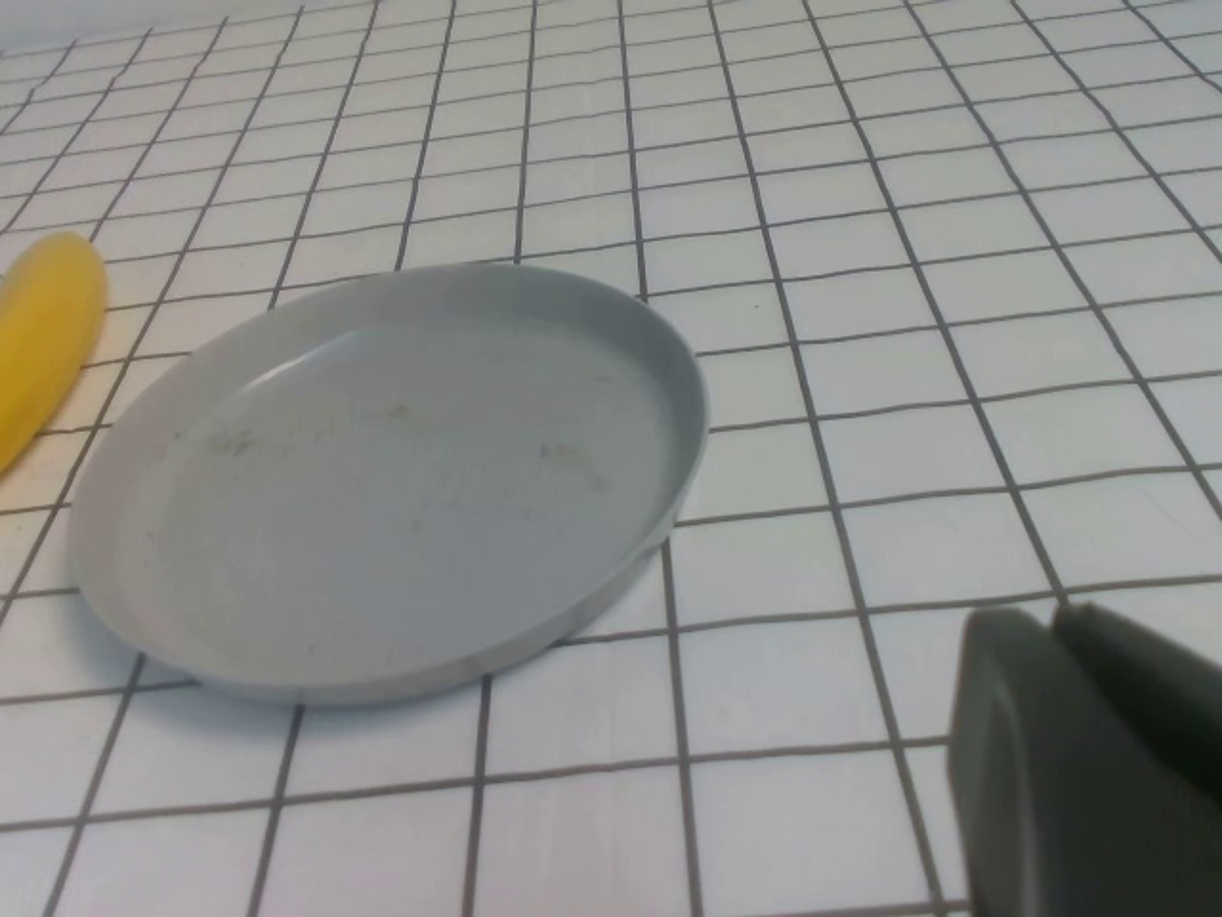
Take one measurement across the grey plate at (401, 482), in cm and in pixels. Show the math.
Physical size ≈ 18.7 cm
Edge pixels: (86, 595), (700, 378)
Size in the image = √((700 − 86)² + (595 − 378)²) = 651 px
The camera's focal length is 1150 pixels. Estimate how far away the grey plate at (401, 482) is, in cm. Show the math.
Distance = focal length × physical size ÷ size in the image = 1150 × 18.7 ÷ 651 = 33.0 cm
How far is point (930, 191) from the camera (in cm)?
44.5
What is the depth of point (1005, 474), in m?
0.329
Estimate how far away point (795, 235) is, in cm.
43.4
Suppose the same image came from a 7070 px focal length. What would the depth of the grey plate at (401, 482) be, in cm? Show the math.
Distance = focal length × physical size ÷ size in the image = 7070 × 18.7 ÷ 651 = 203.1 cm
